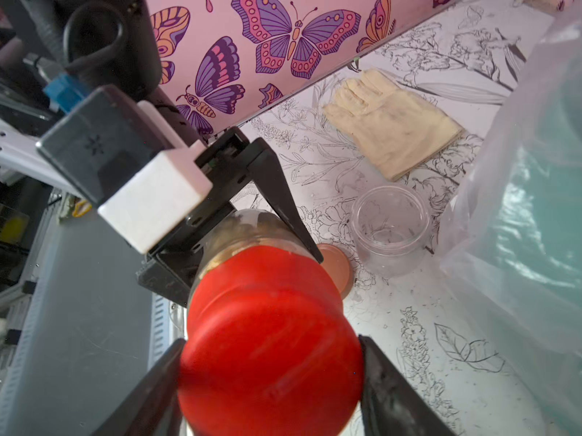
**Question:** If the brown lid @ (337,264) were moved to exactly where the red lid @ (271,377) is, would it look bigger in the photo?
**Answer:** yes

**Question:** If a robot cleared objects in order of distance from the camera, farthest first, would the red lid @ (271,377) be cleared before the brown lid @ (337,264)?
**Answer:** no

